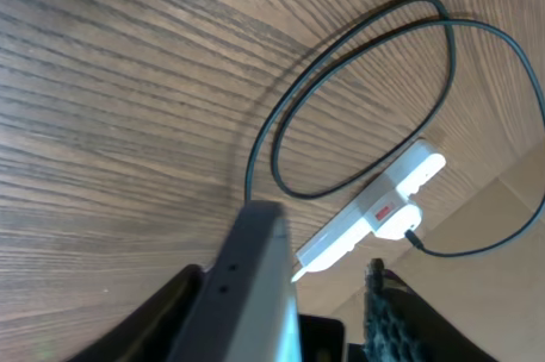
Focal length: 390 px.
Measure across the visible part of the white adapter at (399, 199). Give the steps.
Actual size ≈ 20.1 cm
Opposite edges: (324, 270), (444, 157)
Size in the image = √((444 − 324)² + (270 − 157)²) = 165 px
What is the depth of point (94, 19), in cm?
16.1
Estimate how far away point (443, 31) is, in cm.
29.8
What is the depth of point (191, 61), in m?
0.200
